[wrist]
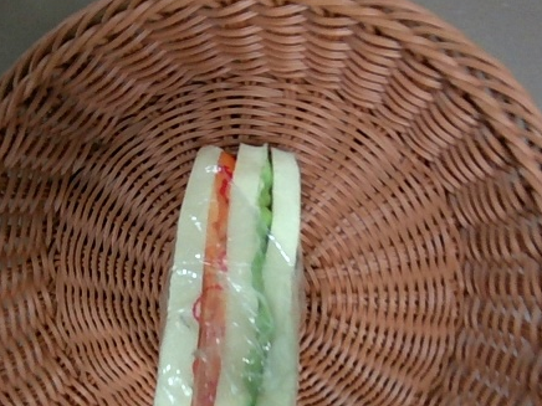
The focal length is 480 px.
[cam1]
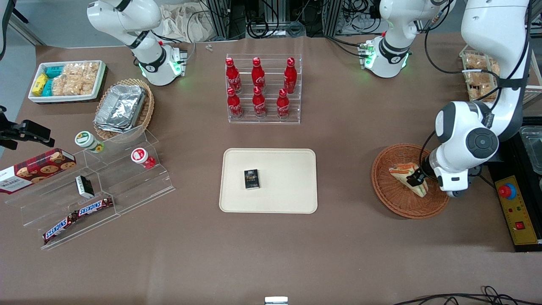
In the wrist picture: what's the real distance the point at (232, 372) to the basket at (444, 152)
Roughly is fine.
roughly 14 cm
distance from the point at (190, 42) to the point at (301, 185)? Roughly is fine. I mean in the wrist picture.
roughly 9 cm
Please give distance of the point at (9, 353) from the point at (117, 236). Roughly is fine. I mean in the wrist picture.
roughly 8 cm
